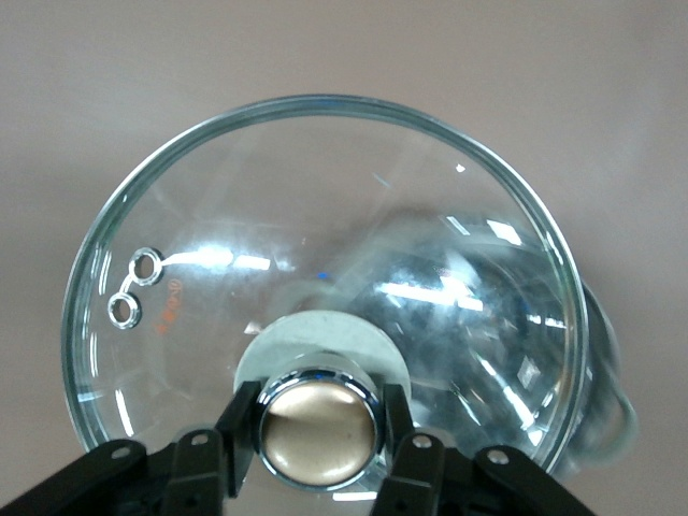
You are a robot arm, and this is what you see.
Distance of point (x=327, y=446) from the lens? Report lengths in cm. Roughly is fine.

13 centimetres

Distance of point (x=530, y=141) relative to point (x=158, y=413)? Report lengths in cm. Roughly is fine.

40 centimetres

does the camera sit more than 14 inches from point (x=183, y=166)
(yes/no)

No

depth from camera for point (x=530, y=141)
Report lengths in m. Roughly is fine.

0.42 metres

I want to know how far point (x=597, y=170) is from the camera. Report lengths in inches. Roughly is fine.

17 inches

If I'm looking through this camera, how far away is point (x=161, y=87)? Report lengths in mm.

407 millimetres

